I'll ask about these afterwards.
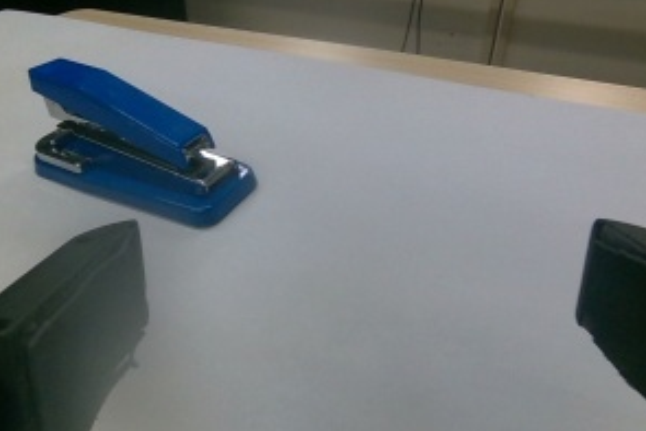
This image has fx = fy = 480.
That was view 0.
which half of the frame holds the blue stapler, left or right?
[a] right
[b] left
[b]
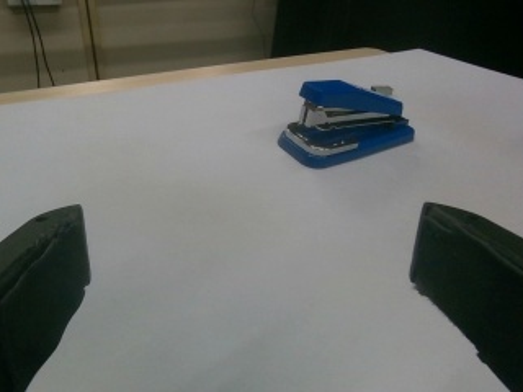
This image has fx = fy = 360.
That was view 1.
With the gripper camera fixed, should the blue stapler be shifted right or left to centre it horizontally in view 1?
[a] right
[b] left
[b]
